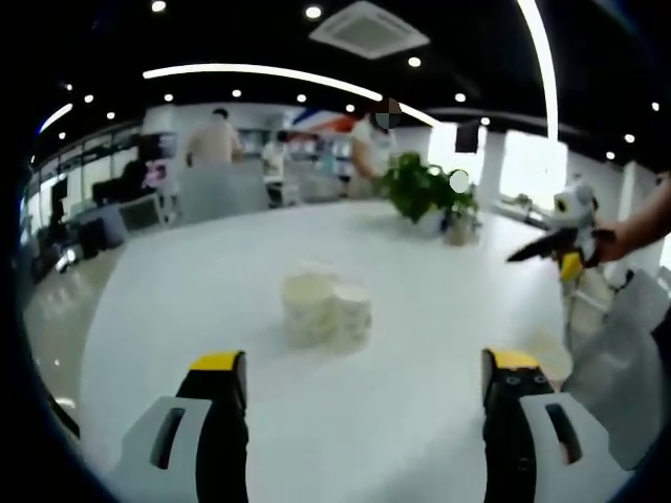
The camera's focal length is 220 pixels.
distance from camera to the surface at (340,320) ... 278mm
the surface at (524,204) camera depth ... 3182mm
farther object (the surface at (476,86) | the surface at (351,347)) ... the surface at (476,86)
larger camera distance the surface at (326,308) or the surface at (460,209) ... the surface at (460,209)
